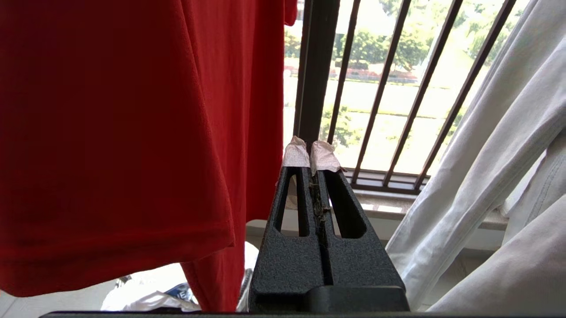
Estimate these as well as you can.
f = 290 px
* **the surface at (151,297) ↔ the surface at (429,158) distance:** 107 cm
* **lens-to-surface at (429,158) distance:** 110 cm
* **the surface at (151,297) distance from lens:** 80 cm
